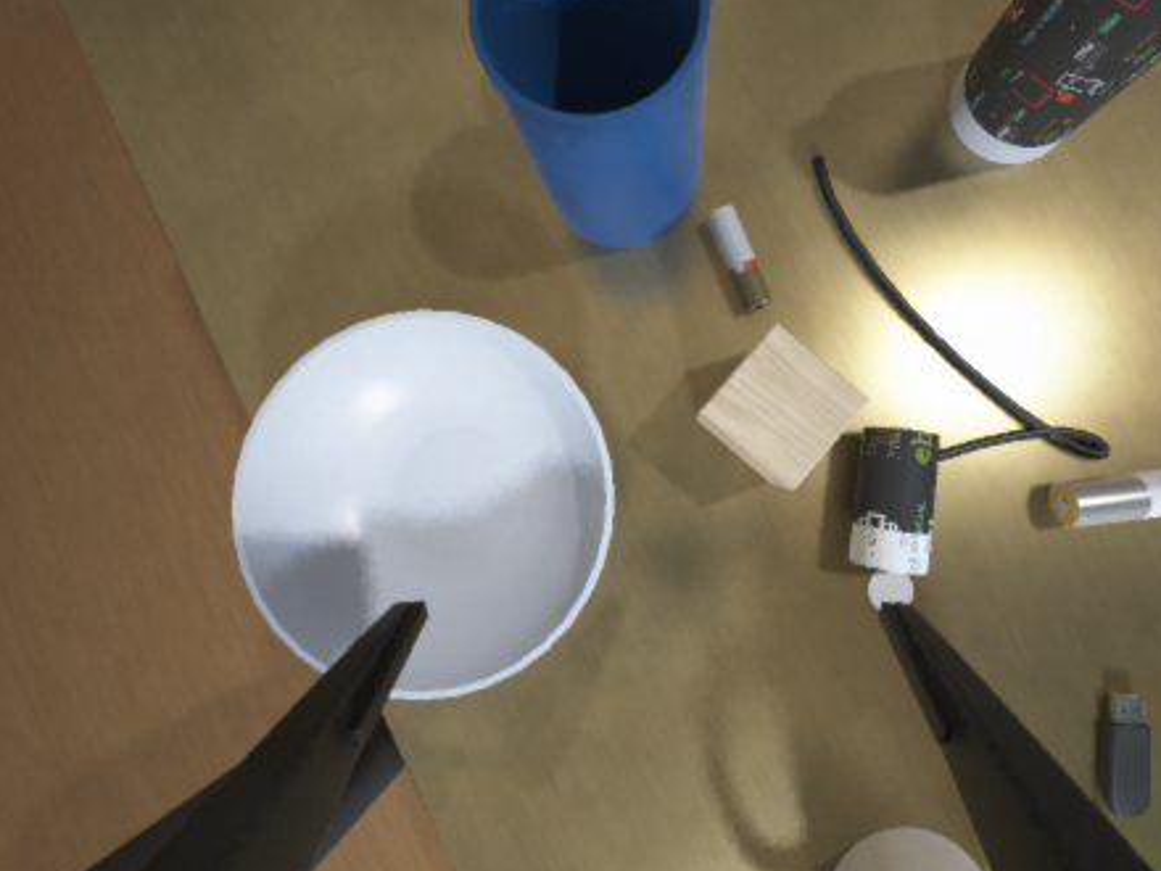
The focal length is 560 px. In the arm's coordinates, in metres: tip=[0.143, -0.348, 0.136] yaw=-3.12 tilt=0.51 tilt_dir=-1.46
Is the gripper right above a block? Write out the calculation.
Block: at (782, 407)
Where the gripper would land: (669, 529)
Offset right in the image ≈ 0.044 m
Offset up in the image ≈ 0.055 m
Image right, in the arm's axes = (cos(yaw), sin(yaw)) = (cos(-3.12), sin(-3.12)) = (-1.000, -0.022)
Image up, in the arm's axes = (-sin(yaw), cos(yaw)) = (0.022, -1.000)
Move = offset right * image right + offset up * image up = 0.044 * (-1.000, -0.022) + 0.055 * (0.022, -1.000) = (-0.043, -0.056) m
New position = tip + move = (0.143, -0.348) + (-0.043, -0.056) = (0.100, -0.404) m
Length of the move = sqrt((-0.043)^2 + (-0.056)^2) = 0.071 m
Lined up (within 0.02 m)? 0.071 >= 0.02, so no
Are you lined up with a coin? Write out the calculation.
Coin: at (890, 587)
Where the gripper would land: (669, 529)
Offset right in the image ≈ 0.104 m
Offset up in the image ≈ -0.025 m
Image right, in the arm's axes = (cos(yaw), sin(yaw)) = (cos(-3.12), sin(-3.12)) = (-1.000, -0.022)
Image up, in the arm's axes = (-sin(yaw), cos(yaw)) = (0.022, -1.000)
Move = offset right * image right + offset up * image up = 0.104 * (-1.000, -0.022) + (-0.025) * (0.022, -1.000) = (-0.105, 0.023) m
New position = tip + move = (0.143, -0.348) + (-0.105, 0.023) = (0.038, -0.325) m
Length of the move = sqrt((-0.105)^2 + 0.023^2) = 0.107 m
Lined up (within 0.02 m)? 0.107 >= 0.02, so no
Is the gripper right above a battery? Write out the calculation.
Battery: at (895, 500)
Where the gripper would land: (669, 529)
Offset right in the image ≈ 0.096 m
Offset up in the image ≈ 0.018 m
Image right, in the arm's axes = (cos(yaw), sin(yaw)) = (cos(-3.12), sin(-3.12)) = (-1.000, -0.022)
Image up, in the arm's axes = (-sin(yaw), cos(yaw)) = (0.022, -1.000)
Move = offset right * image right + offset up * image up = 0.096 * (-1.000, -0.022) + 0.018 * (0.022, -1.000) = (-0.096, -0.020) m
New position = tip + move = (0.143, -0.348) + (-0.096, -0.020) = (0.047, -0.368) m
Length of the move = sqrt((-0.096)^2 + (-0.020)^2) = 0.098 m
Lined up (within 0.02 m)? 0.098 >= 0.02, so no
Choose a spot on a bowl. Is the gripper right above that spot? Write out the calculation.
Bowl: at (426, 497)
Where the gripper would land: (669, 529)
Offset right in the image ≈ -0.118 m
Offset up in the image ≈ 0.015 m
Image right, in the arm's axes = (cos(yaw), sin(yaw)) = (cos(-3.12), sin(-3.12)) = (-1.000, -0.022)
Image up, in the arm's axes = (-sin(yaw), cos(yaw)) = (0.022, -1.000)
Move = offset right * image right + offset up * image up = -0.118 * (-1.000, -0.022) + 0.015 * (0.022, -1.000) = (0.118, -0.012) m
New position = tip + move = (0.143, -0.348) + (0.118, -0.012) = (0.261, -0.360) m
Length of the move = sqrt(0.118^2 + (-0.012)^2) = 0.119 m
Lined up (within 0.02 m)? 0.119 >= 0.02, so no
